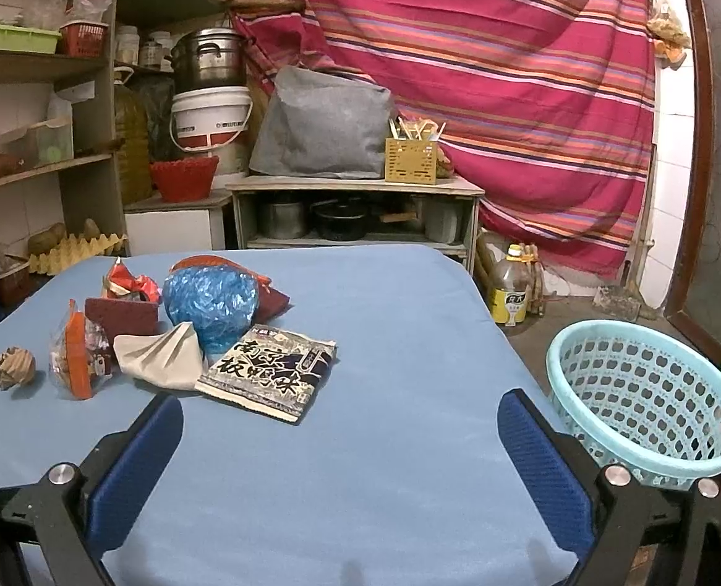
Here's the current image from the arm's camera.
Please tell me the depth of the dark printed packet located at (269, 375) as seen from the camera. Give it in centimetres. 31.9 centimetres
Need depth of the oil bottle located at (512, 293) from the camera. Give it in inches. 52.0 inches
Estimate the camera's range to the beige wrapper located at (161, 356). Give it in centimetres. 31.8 centimetres
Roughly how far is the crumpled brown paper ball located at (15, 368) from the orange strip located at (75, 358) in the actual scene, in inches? 3.3 inches
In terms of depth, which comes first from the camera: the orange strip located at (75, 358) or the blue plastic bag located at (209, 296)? The orange strip
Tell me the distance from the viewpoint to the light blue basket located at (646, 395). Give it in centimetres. 38.0 centimetres
